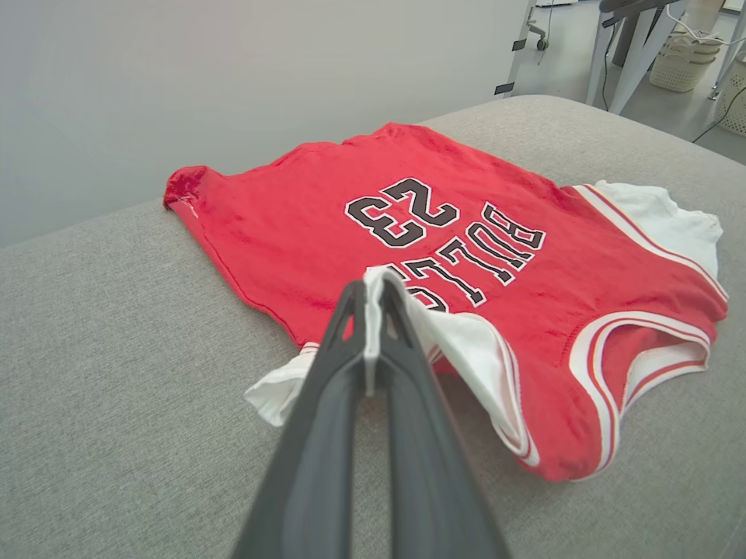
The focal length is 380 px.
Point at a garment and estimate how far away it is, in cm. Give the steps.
Position in the image: (573, 266)
Edges: (198, 240), (708, 351)
Apparent span = √((708 - 198)² + (351 - 240)²) = 522 px
Physical span ≈ 39.1 cm
Distance = focal length · physical span / apparent span = 380 · 39.1 / 522 = 28.5 cm
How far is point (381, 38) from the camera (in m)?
0.65
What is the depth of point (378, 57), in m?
0.67
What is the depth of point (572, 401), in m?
0.20
